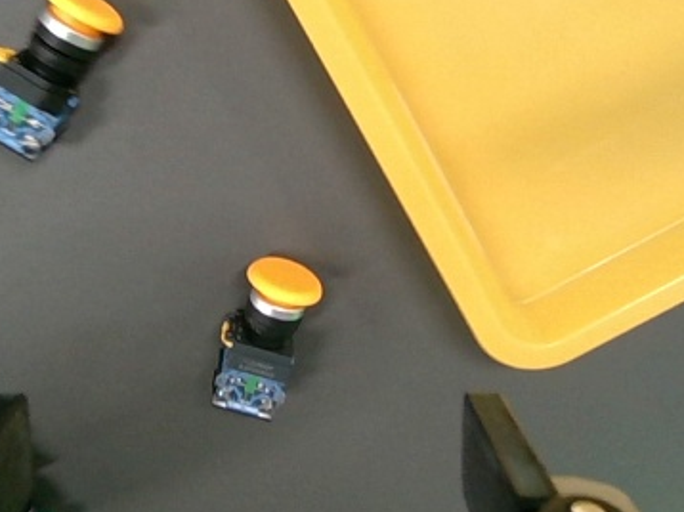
| the yellow-capped button @ (281, 281) max extent | 4 cm |
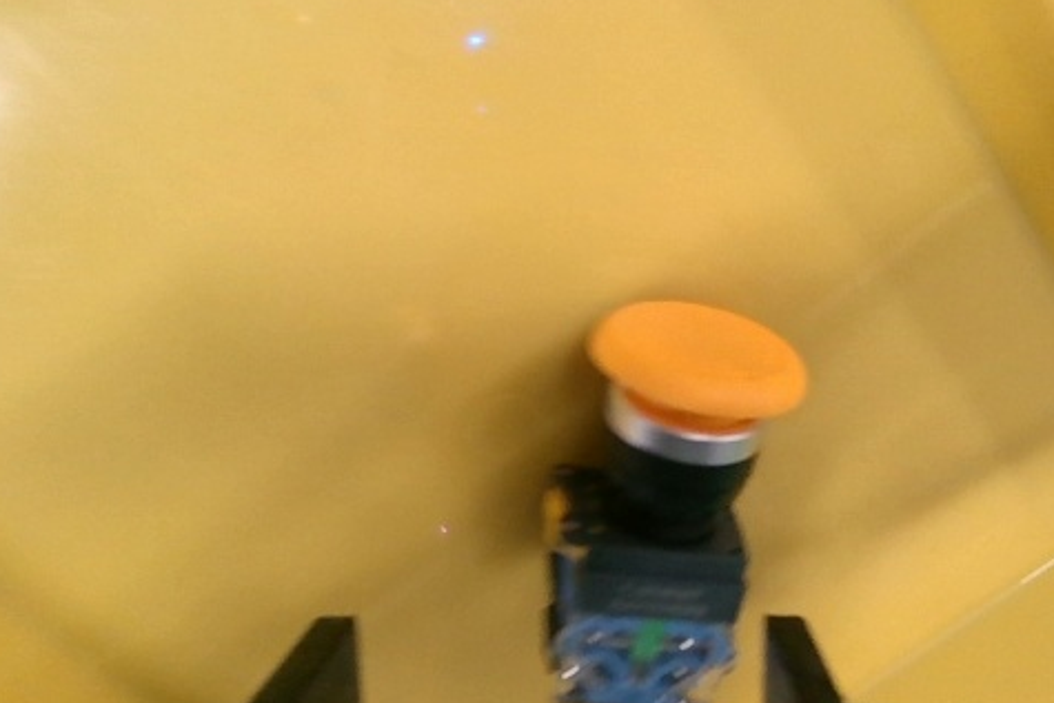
| the orange-capped button max extent | 4 cm |
